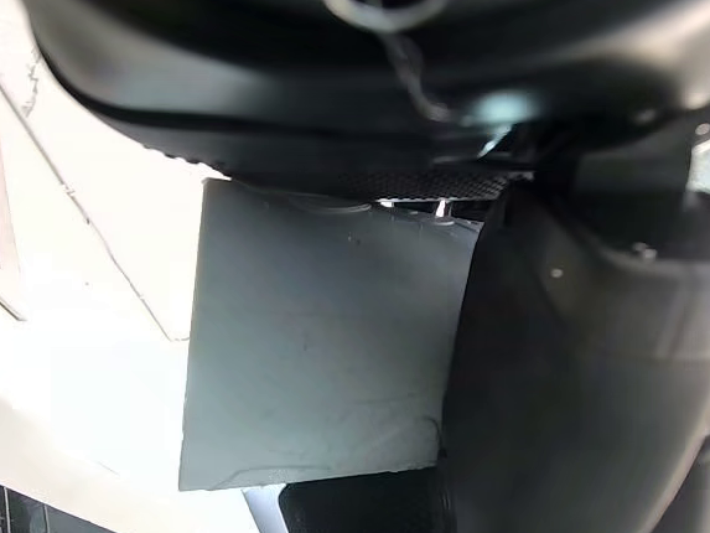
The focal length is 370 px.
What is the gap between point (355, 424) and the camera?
0.251ft

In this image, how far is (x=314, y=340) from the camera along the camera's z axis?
0.078m

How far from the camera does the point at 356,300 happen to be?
80 mm

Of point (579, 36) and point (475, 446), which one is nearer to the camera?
point (579, 36)

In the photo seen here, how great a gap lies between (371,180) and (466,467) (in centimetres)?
5.8

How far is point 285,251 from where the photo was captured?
7.9cm

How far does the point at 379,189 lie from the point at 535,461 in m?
0.055

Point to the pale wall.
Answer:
(108, 309)

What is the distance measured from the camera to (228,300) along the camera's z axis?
76 mm

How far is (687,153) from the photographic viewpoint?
47 millimetres

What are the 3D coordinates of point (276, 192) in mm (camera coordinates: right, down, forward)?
(-16, -15, 79)

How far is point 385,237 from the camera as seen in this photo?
0.269 ft

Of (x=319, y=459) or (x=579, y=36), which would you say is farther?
(x=319, y=459)

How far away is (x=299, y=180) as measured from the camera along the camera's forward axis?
74 millimetres

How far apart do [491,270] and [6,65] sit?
2.491 feet

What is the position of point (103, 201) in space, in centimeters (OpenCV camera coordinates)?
(-46.5, -11.9, 73.8)

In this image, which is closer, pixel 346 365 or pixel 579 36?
pixel 579 36

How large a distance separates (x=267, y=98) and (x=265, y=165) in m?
0.018
